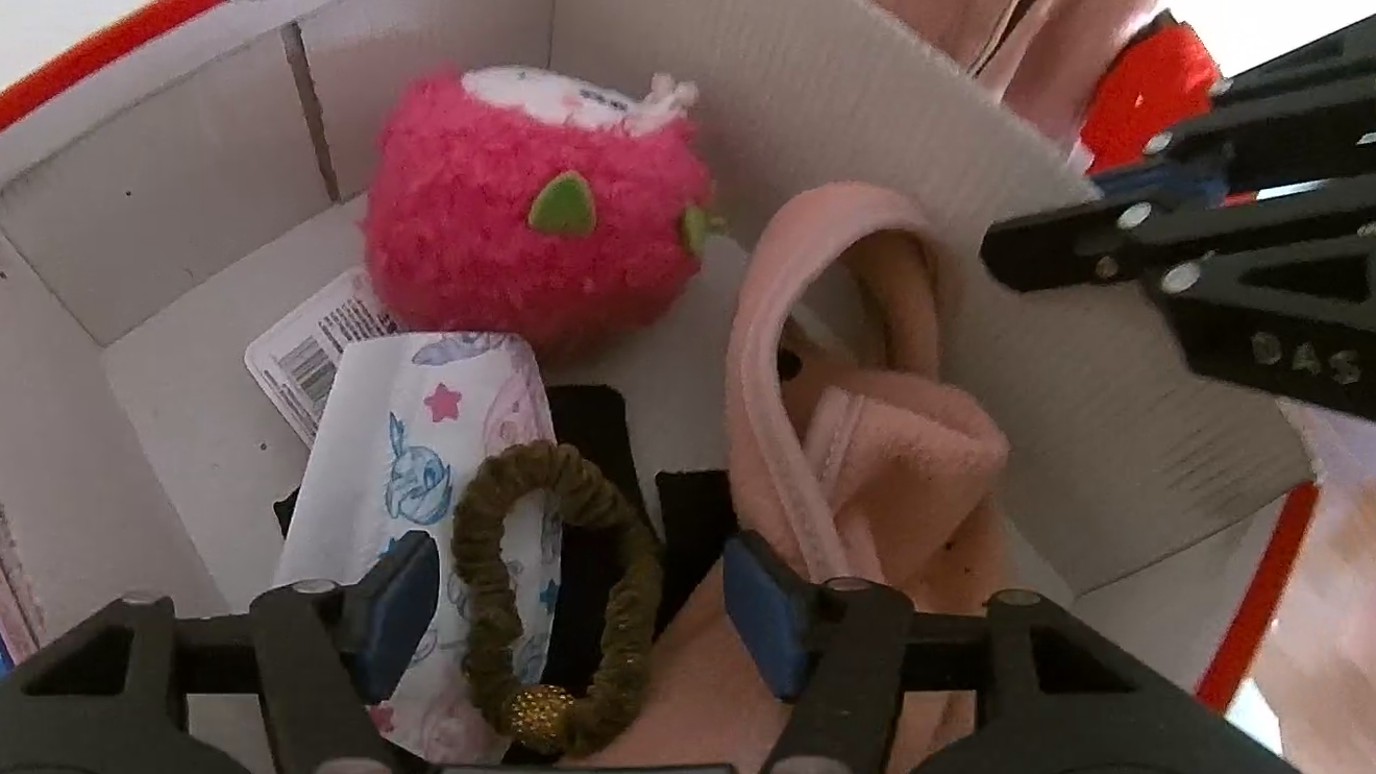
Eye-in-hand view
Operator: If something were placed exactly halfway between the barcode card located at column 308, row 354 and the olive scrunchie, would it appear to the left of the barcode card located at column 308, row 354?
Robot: no
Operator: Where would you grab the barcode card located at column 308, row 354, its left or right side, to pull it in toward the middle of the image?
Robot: right
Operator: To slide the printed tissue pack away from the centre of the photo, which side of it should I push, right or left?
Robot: right
